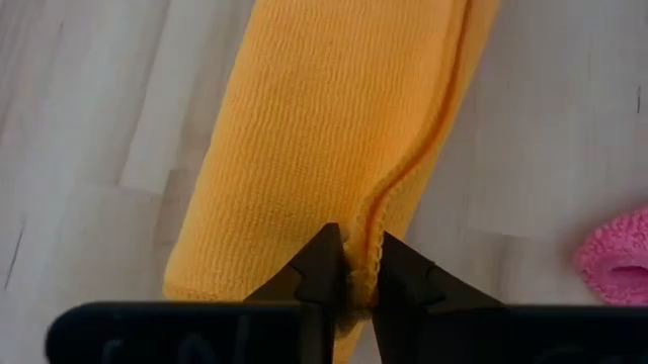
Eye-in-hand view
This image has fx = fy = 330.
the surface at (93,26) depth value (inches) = 6.7
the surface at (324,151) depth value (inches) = 4.7
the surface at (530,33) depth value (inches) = 6.2
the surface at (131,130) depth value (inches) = 6.2
